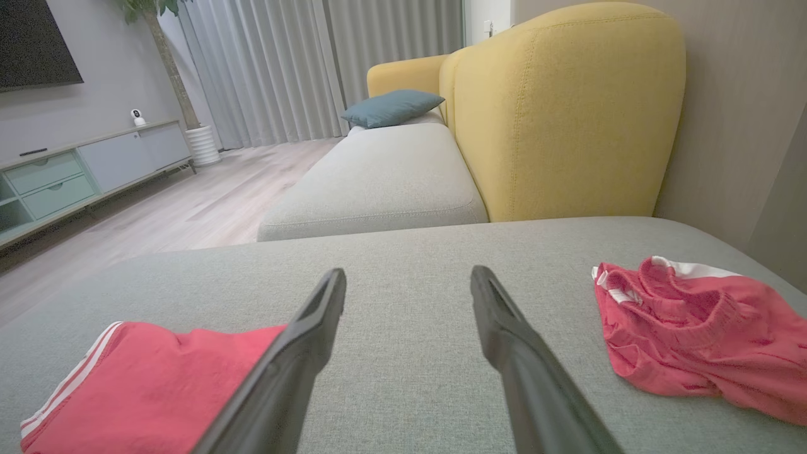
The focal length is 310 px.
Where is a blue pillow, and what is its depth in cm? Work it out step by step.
Location: (388, 109)
Edges: (348, 121), (437, 95)
Span in pixels = sqrt((437 - 348)^2 + (121 - 95)^2) = 93 px
Actual span: about 53.4 cm
Distance = focal length * actual span / span in pixels = 310 * 53.4 / 93 = 178.0 cm
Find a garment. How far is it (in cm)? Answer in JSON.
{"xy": [704, 333], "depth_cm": 21.5}
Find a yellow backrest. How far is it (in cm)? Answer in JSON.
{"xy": [562, 111], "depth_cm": 51.9}
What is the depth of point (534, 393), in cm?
6.7
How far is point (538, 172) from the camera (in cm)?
57.6
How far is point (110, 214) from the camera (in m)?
2.157
